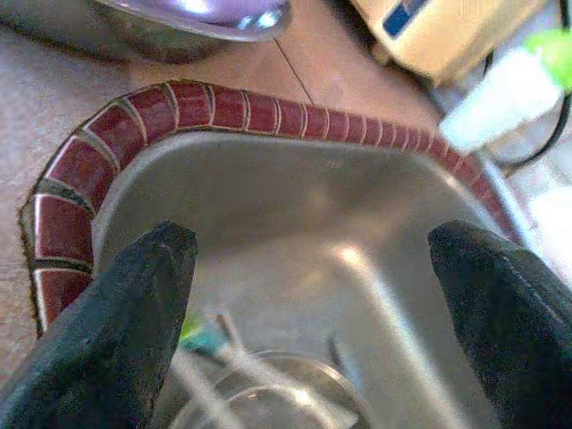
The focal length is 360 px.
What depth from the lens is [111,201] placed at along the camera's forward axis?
10.9 cm

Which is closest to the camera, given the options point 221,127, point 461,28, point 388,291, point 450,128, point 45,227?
point 45,227

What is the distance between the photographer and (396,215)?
0.330 meters

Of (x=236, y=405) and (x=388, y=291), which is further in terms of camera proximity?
(x=388, y=291)

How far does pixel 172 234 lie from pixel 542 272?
0.078 metres

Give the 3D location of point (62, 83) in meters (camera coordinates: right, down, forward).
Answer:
(-0.073, -0.041, 0.114)

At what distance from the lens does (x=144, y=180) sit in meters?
0.132

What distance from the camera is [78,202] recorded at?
0.097m

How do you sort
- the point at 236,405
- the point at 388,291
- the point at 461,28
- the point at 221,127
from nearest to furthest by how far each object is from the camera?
1. the point at 221,127
2. the point at 236,405
3. the point at 461,28
4. the point at 388,291

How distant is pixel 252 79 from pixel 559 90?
9.34 inches

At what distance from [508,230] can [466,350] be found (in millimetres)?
267

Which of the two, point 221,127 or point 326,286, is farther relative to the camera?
point 326,286

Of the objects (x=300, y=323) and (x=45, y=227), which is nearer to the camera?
(x=45, y=227)

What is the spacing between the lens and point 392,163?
0.286 meters

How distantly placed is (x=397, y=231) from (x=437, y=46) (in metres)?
0.161

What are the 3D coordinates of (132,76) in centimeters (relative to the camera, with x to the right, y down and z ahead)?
(-5.9, -5.1, 13.5)

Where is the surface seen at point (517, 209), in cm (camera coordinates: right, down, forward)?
(19.9, -0.1, 30.8)

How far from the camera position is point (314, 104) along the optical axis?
0.215m

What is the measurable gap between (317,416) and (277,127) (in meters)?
0.198

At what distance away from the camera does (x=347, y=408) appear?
251mm

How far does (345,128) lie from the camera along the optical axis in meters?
0.227

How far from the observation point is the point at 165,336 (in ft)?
0.253

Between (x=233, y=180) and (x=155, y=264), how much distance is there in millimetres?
129
